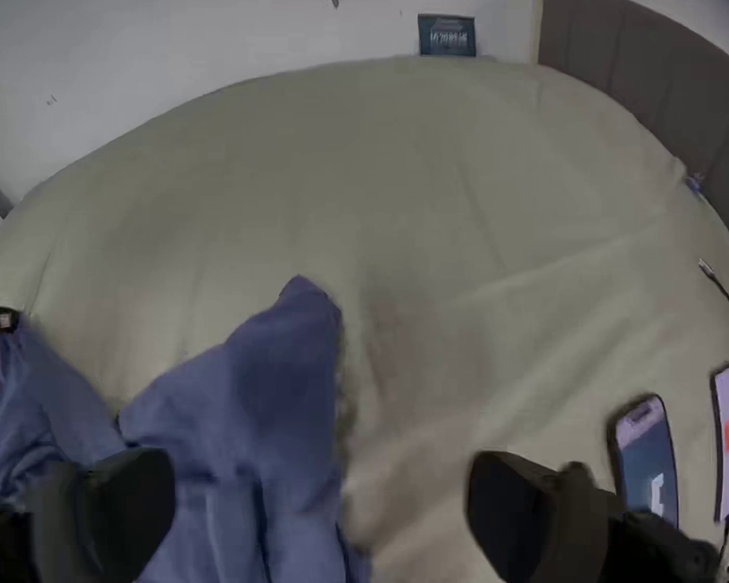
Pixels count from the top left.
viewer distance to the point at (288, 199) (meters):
0.29
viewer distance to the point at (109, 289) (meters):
0.25
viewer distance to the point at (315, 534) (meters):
0.13
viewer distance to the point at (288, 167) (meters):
0.33
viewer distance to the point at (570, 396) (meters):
0.17
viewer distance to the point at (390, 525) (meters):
0.14
